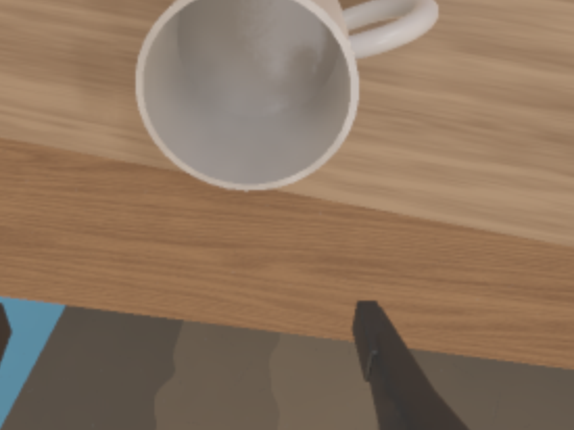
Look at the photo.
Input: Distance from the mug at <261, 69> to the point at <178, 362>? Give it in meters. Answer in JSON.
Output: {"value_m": 0.548}
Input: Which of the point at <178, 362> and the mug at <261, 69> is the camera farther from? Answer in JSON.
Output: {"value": "point at <178, 362>"}
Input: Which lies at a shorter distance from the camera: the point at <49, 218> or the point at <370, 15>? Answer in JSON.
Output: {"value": "point at <370, 15>"}
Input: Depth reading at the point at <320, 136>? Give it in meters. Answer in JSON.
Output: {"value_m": 0.249}
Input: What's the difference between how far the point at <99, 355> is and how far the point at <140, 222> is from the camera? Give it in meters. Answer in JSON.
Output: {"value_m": 0.389}
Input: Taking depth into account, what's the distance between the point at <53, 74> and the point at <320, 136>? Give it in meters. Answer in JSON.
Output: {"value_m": 0.157}
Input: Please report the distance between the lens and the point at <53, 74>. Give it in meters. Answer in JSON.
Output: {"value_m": 0.293}
